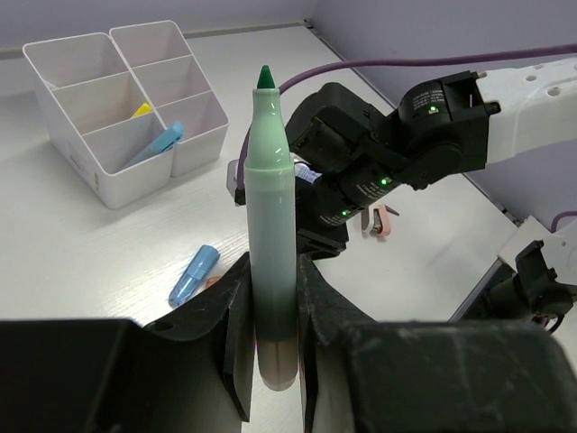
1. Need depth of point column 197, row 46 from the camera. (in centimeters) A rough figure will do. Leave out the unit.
69
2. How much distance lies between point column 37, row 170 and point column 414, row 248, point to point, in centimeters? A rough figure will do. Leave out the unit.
55
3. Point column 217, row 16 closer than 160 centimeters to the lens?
Yes.
